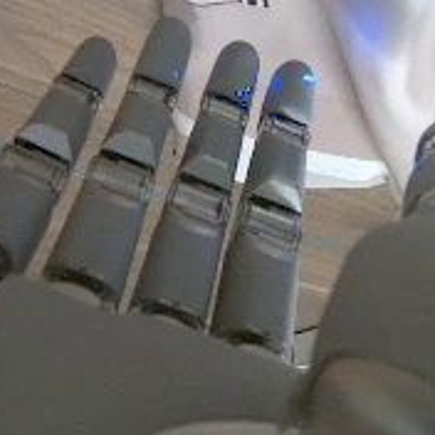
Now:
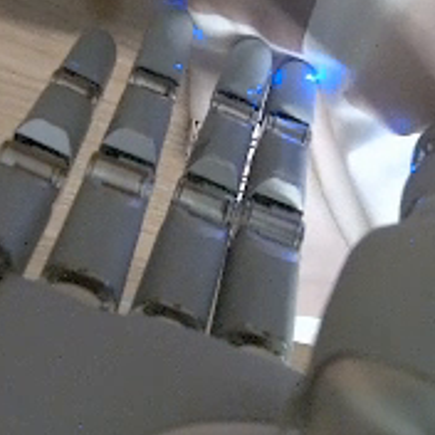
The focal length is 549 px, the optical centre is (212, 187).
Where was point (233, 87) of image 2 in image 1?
moved
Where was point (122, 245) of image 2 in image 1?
on the gripper
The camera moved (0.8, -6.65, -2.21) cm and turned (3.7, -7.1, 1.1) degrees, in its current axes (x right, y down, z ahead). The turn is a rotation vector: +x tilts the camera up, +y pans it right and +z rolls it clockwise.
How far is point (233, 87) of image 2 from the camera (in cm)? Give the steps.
Same point in image 1: it moved, so can't triangulate
Estimated depth ~ 13.6 cm
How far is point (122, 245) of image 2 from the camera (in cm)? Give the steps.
Same point in image 1: it moves with the camera, so can't triangulate
Estimated depth ~ 10.5 cm
